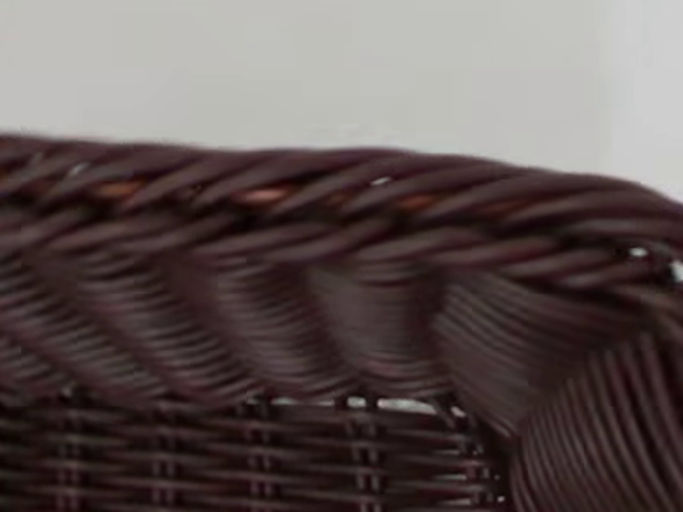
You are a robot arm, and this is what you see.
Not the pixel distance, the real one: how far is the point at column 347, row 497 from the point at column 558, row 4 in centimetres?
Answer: about 15.1 cm
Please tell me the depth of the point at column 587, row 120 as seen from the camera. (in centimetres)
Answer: about 30.1 cm
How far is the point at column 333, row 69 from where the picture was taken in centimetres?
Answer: about 30.7 cm
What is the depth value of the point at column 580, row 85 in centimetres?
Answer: about 30.2 cm
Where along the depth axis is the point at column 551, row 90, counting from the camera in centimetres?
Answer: about 30.2 cm
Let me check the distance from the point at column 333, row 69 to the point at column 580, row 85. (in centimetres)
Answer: about 7.0 cm
